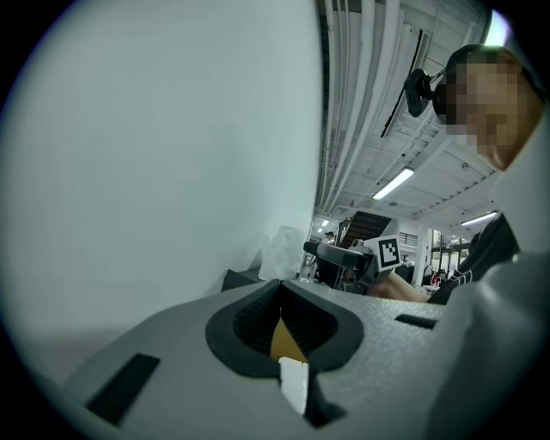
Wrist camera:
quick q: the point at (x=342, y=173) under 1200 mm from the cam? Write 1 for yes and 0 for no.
0
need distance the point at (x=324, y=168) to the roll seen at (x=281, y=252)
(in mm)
2175
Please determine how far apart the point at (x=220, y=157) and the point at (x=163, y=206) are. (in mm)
70
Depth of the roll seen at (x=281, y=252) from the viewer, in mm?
234
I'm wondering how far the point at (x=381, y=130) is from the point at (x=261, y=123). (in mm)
1756
